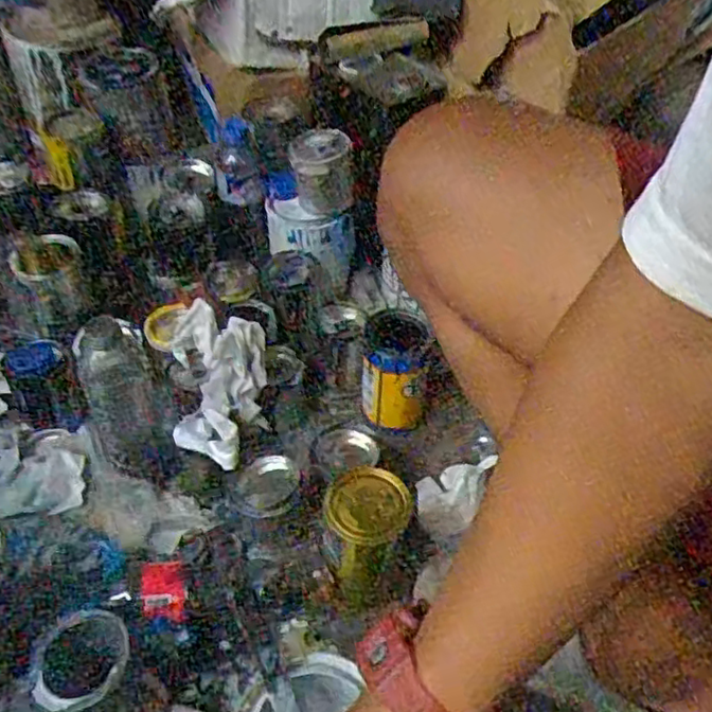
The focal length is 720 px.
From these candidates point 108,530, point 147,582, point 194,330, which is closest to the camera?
point 147,582

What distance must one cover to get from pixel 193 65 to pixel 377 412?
55.5 cm

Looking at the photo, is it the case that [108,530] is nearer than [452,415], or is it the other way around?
[108,530]

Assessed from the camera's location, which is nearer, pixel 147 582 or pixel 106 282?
pixel 147 582

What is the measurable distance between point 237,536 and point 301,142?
439 mm

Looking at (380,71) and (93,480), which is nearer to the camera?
(93,480)

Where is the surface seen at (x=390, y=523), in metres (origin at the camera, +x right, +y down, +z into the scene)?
(0.029, 0.142, 0.610)

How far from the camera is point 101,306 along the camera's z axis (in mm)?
831

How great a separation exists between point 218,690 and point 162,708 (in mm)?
48

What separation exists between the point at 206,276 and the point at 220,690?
18.43 inches

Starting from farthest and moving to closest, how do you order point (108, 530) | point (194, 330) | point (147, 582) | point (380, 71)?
point (380, 71) > point (194, 330) > point (108, 530) > point (147, 582)

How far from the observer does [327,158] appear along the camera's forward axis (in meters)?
0.827

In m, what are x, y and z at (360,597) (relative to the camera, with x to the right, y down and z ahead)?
(0.004, 0.226, 0.677)

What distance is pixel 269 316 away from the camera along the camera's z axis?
0.841m

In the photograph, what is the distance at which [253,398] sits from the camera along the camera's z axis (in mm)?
749

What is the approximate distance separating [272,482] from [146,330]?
263 mm

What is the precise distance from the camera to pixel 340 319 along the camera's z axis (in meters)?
0.850

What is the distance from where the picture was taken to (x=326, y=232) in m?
0.876

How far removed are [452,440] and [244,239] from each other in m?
0.350

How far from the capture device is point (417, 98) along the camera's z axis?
91.9 centimetres

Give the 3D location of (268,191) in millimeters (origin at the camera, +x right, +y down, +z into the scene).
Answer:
(-107, -202, 888)

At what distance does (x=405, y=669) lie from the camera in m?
0.359

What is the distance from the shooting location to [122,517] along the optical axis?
28.39 inches
